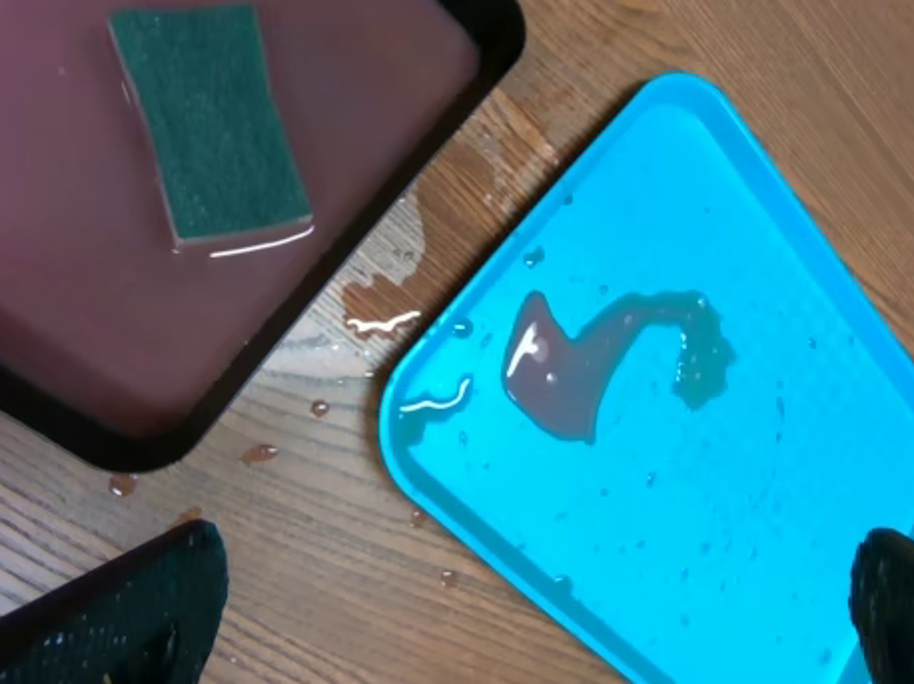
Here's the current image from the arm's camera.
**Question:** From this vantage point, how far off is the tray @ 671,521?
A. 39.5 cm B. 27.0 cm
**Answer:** A

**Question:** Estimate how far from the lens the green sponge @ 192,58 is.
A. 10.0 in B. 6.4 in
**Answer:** A

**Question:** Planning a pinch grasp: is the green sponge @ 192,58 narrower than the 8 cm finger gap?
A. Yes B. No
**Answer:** A

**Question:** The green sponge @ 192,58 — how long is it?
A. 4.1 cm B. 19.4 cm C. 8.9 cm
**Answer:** C

